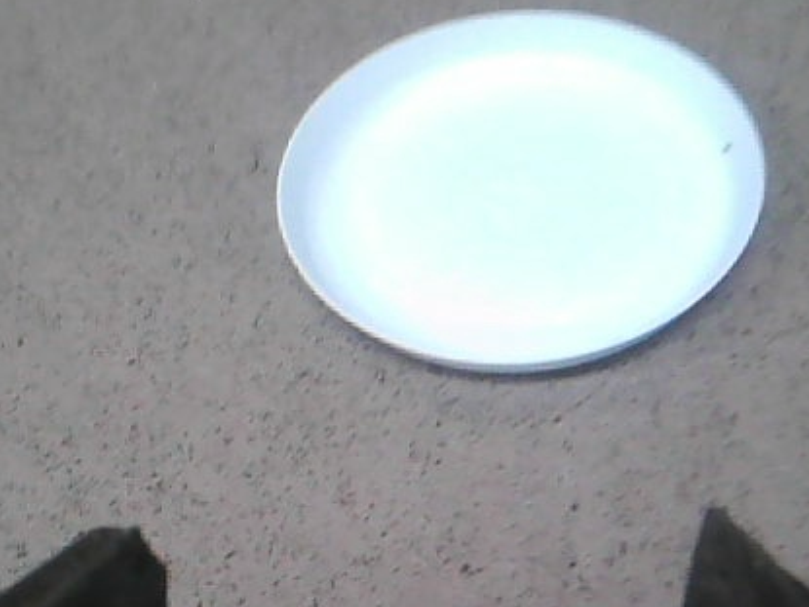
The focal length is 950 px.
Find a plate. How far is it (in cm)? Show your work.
Position in the image: (519, 190)
Edge pixels: (277, 191), (763, 191)
Apparent size = 763 - 277 = 486 px
Actual size ~ 18.1 cm
Distance = focal length * actual size / apparent size = 950 * 18.1 / 486 = 35.4 cm
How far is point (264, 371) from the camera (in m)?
0.348
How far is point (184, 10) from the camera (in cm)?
47.1
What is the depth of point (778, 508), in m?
0.296
